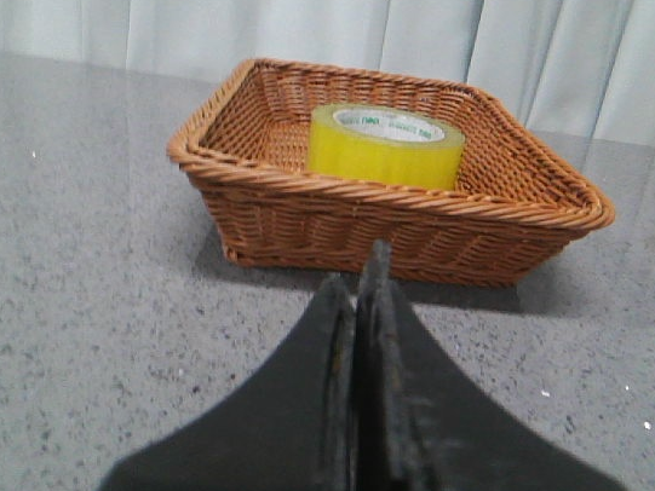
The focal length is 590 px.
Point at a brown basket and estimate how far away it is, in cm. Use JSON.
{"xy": [375, 227], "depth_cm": 30.5}
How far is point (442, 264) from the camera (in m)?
0.329
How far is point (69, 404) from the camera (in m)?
0.220
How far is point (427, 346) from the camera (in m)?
0.091
